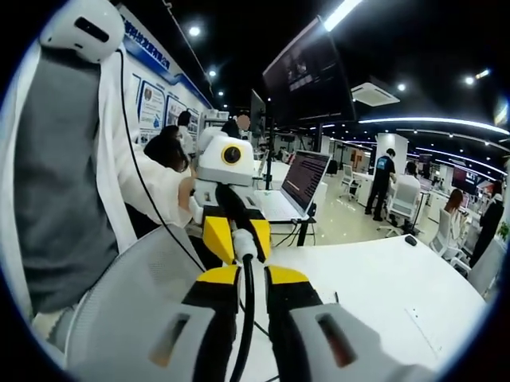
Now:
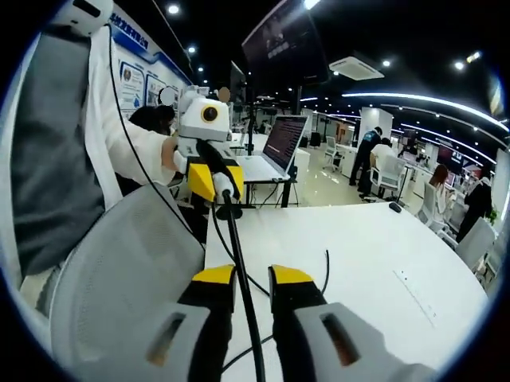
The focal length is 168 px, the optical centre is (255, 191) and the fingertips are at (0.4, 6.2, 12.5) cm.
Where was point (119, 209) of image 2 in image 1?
[133, 254]
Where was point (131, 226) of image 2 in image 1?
[145, 270]
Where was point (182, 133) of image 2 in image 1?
[201, 175]
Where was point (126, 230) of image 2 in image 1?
[140, 273]
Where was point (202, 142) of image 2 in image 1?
[223, 187]
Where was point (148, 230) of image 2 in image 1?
[162, 274]
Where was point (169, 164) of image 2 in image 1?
[185, 207]
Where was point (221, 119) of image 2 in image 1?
[244, 161]
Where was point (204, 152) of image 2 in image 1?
[224, 201]
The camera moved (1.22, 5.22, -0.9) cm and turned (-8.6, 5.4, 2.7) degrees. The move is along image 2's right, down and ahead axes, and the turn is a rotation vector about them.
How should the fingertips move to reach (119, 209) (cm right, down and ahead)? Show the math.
Match in image 1: (133, 254)
Lens distortion: too large to triangulate
Estimated depth: about 21.6 cm
Right of the camera: about -23.2 cm
Down from the camera: about 3.1 cm
Offset = (right, down, depth) - fingertips = (-23.2, 3.1, 21.6) - (0.4, 6.2, 12.5) = (-23.6, -3.1, 9.1) cm
Would the fingertips close on that exact spot? no
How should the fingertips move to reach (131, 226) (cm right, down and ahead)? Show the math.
Match in image 1: (145, 270)
Lens distortion: too large to triangulate
Estimated depth: about 23.2 cm
Right of the camera: about -21.9 cm
Down from the camera: about 6.1 cm
Offset = (right, down, depth) - fingertips = (-21.9, 6.1, 23.2) - (0.4, 6.2, 12.5) = (-22.3, -0.1, 10.7) cm
Would the fingertips close on that exact spot? no
